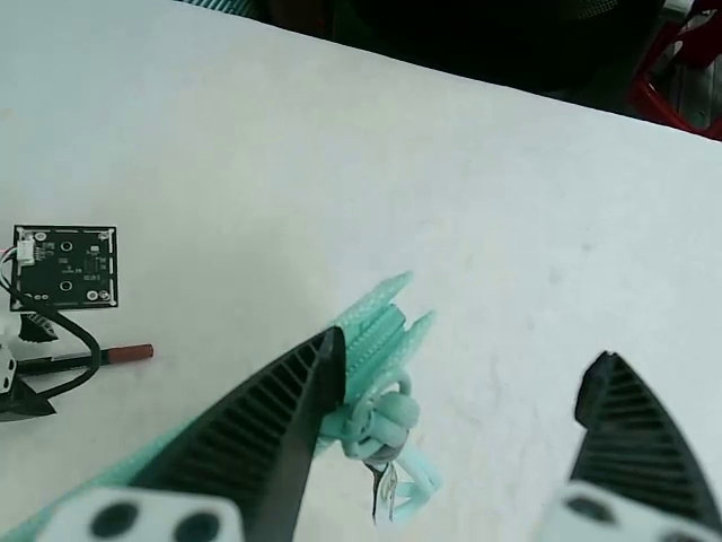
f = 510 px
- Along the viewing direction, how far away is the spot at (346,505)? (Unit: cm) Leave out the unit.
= 29.3
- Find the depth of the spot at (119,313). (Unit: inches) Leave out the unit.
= 12.7
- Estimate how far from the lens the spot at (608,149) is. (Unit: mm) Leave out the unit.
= 363
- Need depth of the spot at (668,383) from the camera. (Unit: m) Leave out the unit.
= 0.316
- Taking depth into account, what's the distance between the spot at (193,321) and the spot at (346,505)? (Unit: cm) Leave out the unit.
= 14.5
